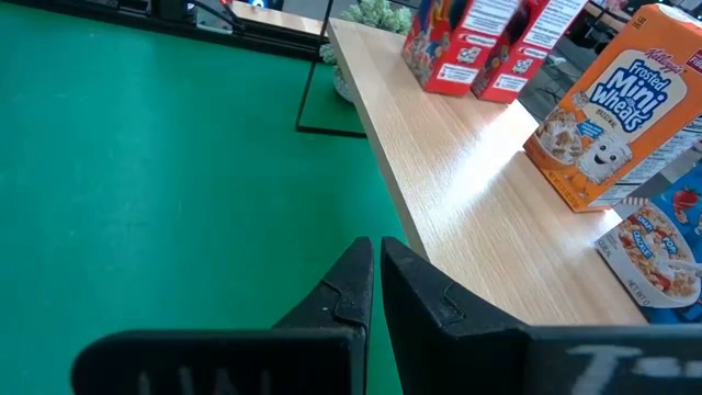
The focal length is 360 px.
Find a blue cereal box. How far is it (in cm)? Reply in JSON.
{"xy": [649, 248], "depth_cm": 20.8}
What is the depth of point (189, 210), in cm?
32.8
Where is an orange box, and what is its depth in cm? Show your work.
Pixel: (618, 130)
Edge pixels: (586, 71), (679, 153)
Span in the image = √((679 - 586)² + (153 - 71)²) = 124 px
Real span ≈ 7.9 cm
Distance = focal length · real span / span in the image = 360 · 7.9 / 124 = 22.9 cm
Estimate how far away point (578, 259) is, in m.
0.23
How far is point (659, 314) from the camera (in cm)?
20.0
